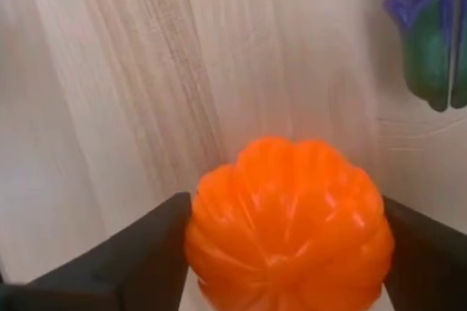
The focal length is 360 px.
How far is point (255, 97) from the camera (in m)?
0.106
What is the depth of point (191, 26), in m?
0.104
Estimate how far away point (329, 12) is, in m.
0.099
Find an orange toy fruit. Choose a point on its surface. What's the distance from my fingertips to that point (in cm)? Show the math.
Where the fingertips would meet: pixel (287, 213), depth ≈ 10.9 cm
Orange toy fruit: pixel (289, 247), depth ≈ 7.5 cm
Forward = object depth − fingertip depth = 7.5 − 10.9 = -3.4 cm
Right of the fingertips ≈ -0.3 cm
Down from the fingertips ≈ 0.1 cm
Straight-line distance = √(forward² + right² + down²) = √((-3.4)² + (-0.3)² + 0.1²) = 3.4 cm
